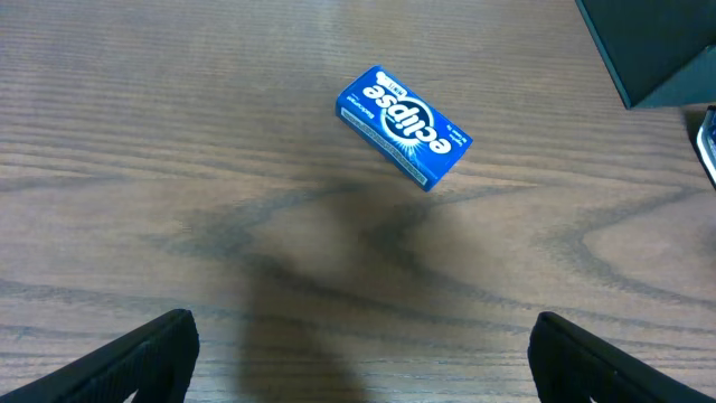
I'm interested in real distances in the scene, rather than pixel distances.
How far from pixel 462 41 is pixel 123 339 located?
27.0 cm

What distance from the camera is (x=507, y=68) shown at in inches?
10.21

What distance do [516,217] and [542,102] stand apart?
0.298 ft

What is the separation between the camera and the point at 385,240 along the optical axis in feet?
0.683

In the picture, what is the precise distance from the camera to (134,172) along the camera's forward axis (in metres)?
0.211

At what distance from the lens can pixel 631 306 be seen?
20.5cm

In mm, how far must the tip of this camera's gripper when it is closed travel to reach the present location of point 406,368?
106

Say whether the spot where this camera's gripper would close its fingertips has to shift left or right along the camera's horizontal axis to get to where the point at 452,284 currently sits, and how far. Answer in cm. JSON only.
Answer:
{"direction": "right", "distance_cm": 5.2}

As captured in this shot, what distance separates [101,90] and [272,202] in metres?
0.136

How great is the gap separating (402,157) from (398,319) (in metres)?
0.089

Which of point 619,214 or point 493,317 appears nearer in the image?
point 493,317

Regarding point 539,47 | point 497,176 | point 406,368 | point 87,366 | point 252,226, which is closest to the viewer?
point 87,366

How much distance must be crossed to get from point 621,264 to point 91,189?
0.312 m

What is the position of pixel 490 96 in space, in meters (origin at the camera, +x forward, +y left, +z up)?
(0.249, -0.089, 0.073)

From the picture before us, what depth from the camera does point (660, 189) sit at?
233 mm

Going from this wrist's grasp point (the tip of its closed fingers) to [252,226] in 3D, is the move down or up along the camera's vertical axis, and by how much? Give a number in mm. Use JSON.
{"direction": "up", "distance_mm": 20}

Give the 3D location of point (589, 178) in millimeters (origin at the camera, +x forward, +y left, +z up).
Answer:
(232, -147, 15)

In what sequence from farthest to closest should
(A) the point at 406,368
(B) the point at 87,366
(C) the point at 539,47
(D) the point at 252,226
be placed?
(C) the point at 539,47 → (D) the point at 252,226 → (A) the point at 406,368 → (B) the point at 87,366

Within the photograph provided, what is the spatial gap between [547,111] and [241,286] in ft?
0.745

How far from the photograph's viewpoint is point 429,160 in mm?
204

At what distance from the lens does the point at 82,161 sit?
21.1 centimetres

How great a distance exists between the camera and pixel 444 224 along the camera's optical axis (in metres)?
0.214

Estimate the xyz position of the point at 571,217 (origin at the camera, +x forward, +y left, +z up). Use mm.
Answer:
(222, -129, -9)

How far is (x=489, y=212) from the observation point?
0.718ft

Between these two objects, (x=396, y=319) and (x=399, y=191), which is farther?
(x=399, y=191)

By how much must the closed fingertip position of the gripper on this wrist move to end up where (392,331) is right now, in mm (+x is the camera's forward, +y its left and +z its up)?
(96, -17, -34)

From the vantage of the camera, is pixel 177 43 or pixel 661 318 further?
pixel 177 43
